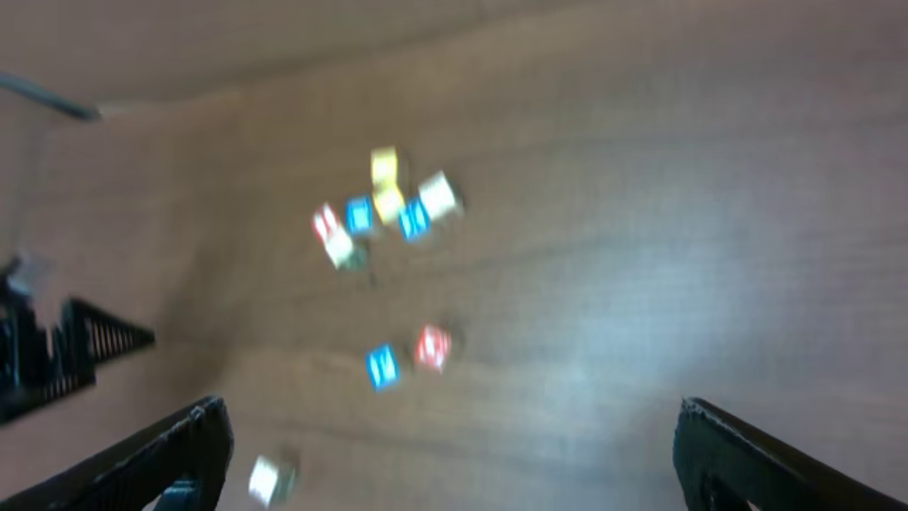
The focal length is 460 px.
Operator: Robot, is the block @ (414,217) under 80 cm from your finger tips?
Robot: yes
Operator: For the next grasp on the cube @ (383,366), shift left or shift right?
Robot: left
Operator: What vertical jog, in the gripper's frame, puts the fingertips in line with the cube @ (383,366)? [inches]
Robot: down 8.1 in
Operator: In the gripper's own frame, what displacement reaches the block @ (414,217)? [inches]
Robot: left 1.5 in; down 3.4 in; forward 14.0 in
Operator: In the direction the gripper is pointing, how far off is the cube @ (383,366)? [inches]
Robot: 10.9 in
